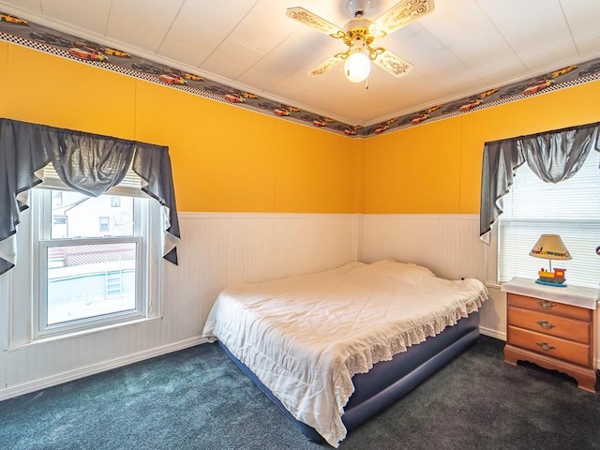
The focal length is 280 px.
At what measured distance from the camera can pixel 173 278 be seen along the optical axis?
2.63 m

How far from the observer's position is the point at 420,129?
352 centimetres

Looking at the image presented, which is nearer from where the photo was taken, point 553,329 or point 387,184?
point 553,329

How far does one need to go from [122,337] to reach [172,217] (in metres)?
1.08

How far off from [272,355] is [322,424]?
1.60ft

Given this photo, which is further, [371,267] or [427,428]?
[371,267]

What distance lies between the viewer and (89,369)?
2.22 m

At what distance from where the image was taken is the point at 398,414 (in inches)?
71.0

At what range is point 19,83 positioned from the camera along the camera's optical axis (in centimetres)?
195

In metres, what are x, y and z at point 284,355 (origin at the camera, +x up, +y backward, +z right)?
(-0.79, -1.71, -0.09)

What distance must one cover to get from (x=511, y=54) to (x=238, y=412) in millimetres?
3440

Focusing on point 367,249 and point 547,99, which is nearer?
point 547,99

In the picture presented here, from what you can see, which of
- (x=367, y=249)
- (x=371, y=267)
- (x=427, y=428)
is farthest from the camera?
(x=367, y=249)

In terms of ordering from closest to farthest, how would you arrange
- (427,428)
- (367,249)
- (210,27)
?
(427,428), (210,27), (367,249)

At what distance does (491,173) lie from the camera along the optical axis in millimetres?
2869

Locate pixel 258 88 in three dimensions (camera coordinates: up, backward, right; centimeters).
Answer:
(146, -304, -45)

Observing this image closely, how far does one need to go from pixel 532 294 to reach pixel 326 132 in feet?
9.30

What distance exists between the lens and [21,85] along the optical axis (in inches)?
77.1

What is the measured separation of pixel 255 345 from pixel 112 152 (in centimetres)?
184

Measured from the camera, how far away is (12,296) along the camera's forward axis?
1964 mm

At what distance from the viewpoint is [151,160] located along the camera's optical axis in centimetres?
239

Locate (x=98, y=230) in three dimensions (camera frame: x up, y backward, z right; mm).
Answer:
(-43, -2352, -1668)

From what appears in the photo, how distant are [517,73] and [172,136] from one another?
10.8 ft
